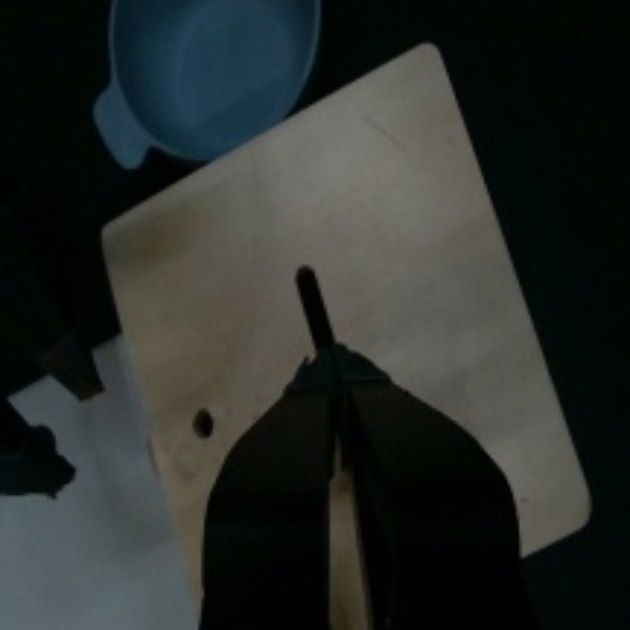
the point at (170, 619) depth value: 24.4cm
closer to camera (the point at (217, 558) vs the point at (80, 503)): The point at (217, 558)
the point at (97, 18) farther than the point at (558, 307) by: 4.7cm
